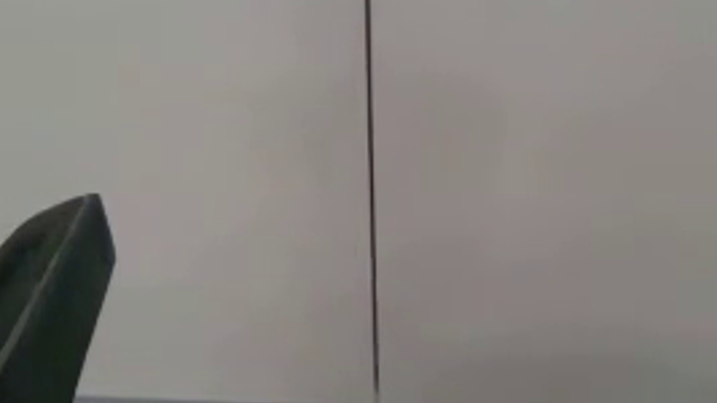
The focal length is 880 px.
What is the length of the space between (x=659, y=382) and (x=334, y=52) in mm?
390

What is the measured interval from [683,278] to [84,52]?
1.419ft

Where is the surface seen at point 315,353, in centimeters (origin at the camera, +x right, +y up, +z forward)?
(-3.6, -12.2, 68.9)

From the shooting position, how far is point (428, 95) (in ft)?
1.748

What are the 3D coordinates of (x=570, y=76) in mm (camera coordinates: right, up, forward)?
(125, 73, 520)

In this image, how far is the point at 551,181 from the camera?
56.9cm

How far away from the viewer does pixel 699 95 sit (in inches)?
20.60

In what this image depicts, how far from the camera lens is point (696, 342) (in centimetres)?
66.0

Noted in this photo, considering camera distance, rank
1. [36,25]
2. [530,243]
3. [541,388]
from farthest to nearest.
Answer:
[541,388], [530,243], [36,25]

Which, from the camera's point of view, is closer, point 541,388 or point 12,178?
point 12,178

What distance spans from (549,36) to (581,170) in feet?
0.333

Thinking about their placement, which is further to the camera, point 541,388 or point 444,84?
point 541,388

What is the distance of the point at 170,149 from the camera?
0.568 meters

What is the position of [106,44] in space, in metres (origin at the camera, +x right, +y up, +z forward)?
(-0.150, 0.092, 0.521)

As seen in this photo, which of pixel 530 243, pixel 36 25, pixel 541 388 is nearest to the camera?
pixel 36 25

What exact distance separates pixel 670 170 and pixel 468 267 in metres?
0.153

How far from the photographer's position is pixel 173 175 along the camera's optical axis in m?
0.581

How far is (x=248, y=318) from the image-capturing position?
66.7cm

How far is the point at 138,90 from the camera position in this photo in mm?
540

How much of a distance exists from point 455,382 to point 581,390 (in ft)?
0.342

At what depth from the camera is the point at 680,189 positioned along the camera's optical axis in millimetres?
568

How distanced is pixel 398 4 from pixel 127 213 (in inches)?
9.65

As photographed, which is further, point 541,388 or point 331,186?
point 541,388
